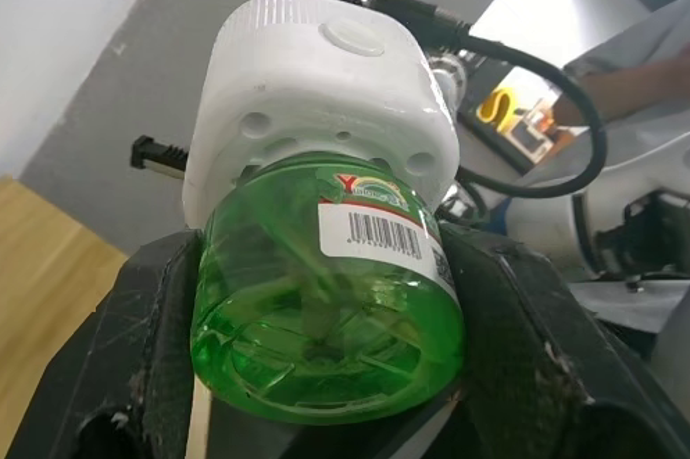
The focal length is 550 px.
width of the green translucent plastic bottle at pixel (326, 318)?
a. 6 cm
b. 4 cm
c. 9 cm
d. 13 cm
b. 4 cm
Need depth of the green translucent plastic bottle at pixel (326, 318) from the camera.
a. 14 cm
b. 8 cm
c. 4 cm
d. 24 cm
b. 8 cm
